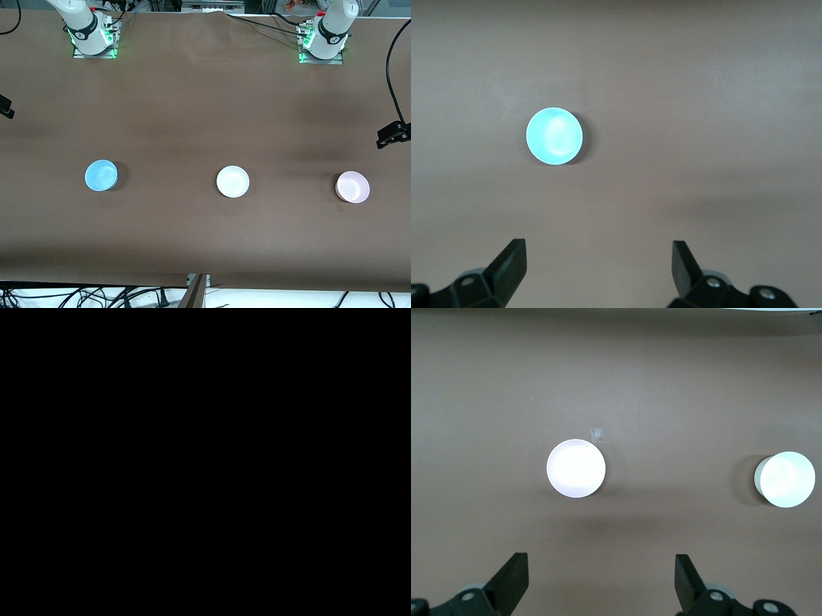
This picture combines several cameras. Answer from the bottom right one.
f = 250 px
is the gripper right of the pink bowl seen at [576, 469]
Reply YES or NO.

YES

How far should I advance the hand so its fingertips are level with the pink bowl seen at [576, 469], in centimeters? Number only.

38.7

